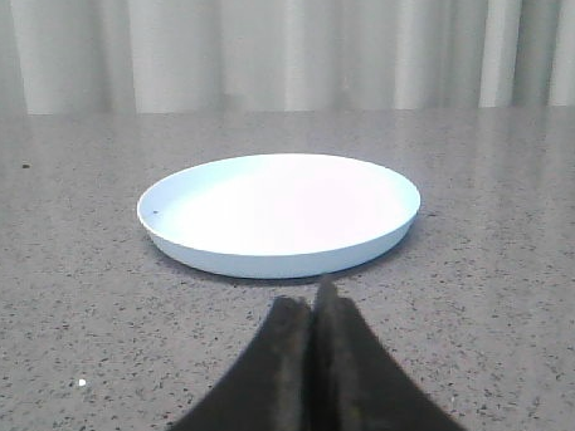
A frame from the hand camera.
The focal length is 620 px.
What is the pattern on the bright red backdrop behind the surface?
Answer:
The backdrop is pale, with vertical folds.
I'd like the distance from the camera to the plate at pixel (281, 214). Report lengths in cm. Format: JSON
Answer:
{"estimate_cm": 43.3}
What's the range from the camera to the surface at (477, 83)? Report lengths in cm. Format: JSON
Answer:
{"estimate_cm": 73.4}
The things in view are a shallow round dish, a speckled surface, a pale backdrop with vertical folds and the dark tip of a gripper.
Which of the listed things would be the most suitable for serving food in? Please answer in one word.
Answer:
Dish
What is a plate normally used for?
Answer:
A plate is normally used for holding or serving food.
